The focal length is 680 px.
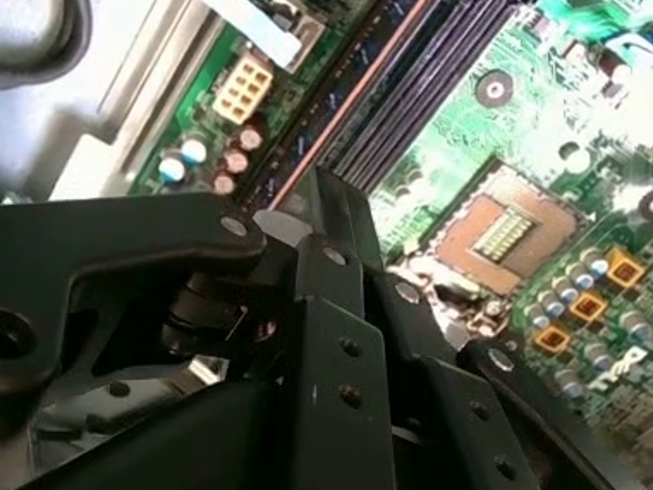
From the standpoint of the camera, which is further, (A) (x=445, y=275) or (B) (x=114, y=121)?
(A) (x=445, y=275)

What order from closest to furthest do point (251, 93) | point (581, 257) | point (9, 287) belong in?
point (9, 287) → point (251, 93) → point (581, 257)

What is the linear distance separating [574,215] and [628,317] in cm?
5.5

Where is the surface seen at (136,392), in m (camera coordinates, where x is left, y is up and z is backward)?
(0.082, -0.063, -0.290)

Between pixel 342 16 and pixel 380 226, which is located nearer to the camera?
pixel 342 16

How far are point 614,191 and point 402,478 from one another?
7.20 inches

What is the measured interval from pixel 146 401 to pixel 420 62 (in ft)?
0.606

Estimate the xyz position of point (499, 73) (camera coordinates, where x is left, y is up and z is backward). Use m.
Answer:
(-0.053, 0.053, -0.211)

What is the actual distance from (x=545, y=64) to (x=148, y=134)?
0.130 meters

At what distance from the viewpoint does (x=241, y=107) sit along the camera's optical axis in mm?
201

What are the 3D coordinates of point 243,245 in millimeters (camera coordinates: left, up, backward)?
(13, 0, -108)

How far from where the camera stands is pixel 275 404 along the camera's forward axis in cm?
8.4

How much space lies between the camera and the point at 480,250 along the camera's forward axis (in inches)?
9.66

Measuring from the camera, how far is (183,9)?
209 mm

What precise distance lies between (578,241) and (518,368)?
14.1 cm

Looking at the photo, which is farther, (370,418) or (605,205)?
(605,205)

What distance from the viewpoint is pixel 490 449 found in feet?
0.277

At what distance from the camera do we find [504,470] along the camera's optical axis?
8.5cm

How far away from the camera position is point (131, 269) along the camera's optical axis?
0.300 ft

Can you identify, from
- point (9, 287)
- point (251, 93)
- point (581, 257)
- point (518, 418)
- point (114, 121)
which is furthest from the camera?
point (581, 257)

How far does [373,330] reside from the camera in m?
0.099

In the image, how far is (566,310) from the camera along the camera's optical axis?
0.260 meters

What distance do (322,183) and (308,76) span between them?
0.225 feet
